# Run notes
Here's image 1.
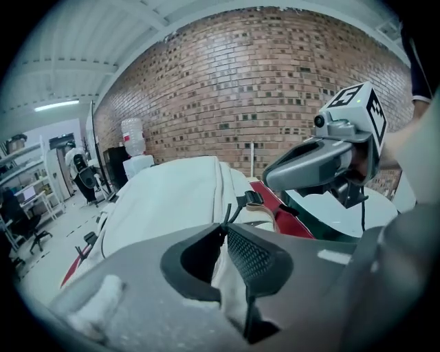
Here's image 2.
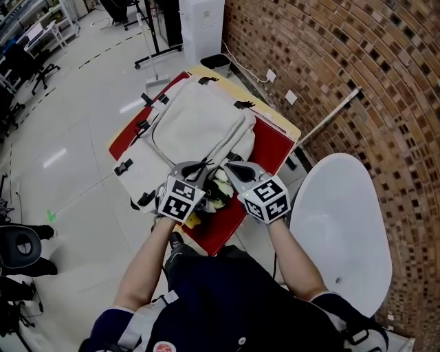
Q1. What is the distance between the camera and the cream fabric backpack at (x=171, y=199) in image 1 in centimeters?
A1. Approx. 18.0 cm

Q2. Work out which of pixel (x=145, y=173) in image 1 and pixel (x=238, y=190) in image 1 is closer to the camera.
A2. Pixel (x=238, y=190) in image 1

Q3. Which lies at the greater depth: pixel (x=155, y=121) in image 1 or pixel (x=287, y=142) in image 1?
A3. Pixel (x=155, y=121) in image 1

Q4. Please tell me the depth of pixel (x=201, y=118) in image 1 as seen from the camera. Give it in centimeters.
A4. Approx. 91.0 cm

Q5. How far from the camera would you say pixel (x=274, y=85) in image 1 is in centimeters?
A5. Approx. 62.7 cm

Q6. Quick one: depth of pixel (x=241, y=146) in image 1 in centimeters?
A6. Approx. 89.9 cm

